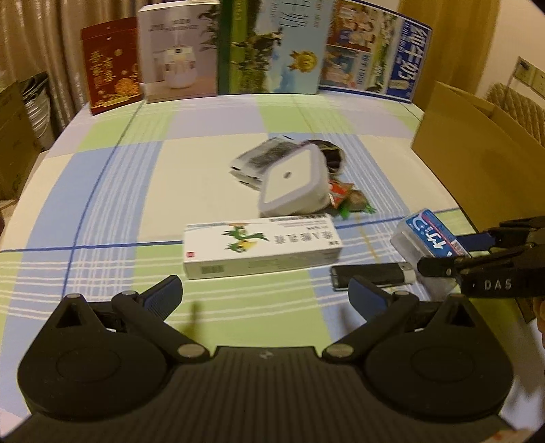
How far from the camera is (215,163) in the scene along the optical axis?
29.2cm

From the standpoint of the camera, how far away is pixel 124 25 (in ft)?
0.930

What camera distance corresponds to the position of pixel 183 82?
15.36 inches

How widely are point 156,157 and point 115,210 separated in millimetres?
93

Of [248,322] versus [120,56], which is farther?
[120,56]

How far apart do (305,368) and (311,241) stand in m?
0.150

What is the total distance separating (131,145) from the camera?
0.307 meters

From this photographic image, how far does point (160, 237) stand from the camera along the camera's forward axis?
216 millimetres

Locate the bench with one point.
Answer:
[102,191]

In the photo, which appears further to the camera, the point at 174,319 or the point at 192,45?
the point at 192,45

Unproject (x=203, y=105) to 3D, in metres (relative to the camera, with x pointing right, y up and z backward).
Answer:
(-0.108, 0.192, -0.399)

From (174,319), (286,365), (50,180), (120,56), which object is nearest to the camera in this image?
(286,365)

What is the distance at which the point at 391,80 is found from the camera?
492 mm

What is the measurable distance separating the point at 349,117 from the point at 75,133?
1.590 feet

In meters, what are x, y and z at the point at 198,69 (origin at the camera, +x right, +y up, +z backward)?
(-0.119, 0.257, -0.381)

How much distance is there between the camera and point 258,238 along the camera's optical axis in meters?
0.197

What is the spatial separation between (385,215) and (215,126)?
261 mm

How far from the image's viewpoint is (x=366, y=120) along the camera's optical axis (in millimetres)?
420
